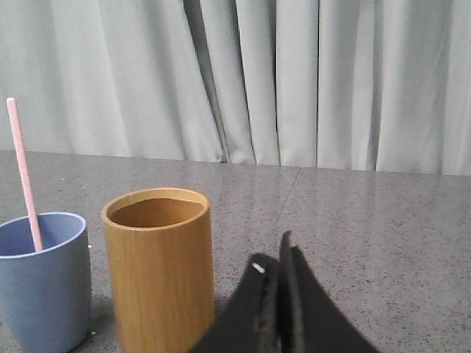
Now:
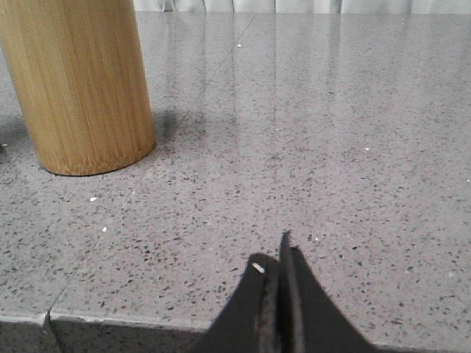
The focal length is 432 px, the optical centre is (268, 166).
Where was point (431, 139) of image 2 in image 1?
[459, 351]
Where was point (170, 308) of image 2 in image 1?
out of view
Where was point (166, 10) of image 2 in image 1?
[222, 161]
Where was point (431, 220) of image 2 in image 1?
out of view
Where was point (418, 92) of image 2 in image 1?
[448, 285]
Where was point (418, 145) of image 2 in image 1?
out of view
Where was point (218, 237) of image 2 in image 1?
out of view
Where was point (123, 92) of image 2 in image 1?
[197, 310]
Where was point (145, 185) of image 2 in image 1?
out of view
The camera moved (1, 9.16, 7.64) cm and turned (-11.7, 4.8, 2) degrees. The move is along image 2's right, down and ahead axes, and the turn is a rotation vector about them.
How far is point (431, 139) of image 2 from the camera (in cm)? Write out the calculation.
In image 1: (459, 351)
Lens distortion: small
Without the rotation = (459, 351) rotated by (11.7, -4.8, -2) degrees = (412, 244)
Shift in y = 244 - 139 = 105 px
Pixels from centre = 244 - 166 = 78 px
Depth = (focal length · move down - pixels from centre · move ahead) / shift = (432 · 9.16 - 78 · 7.64) / 105 = (3957.12 - 595.92) / 105 = 3361.2 / 105 = 32.0 cm
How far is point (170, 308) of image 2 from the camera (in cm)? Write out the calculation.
In image 1: out of view, so can't triangulate
Depth ≈ 19.0 cm
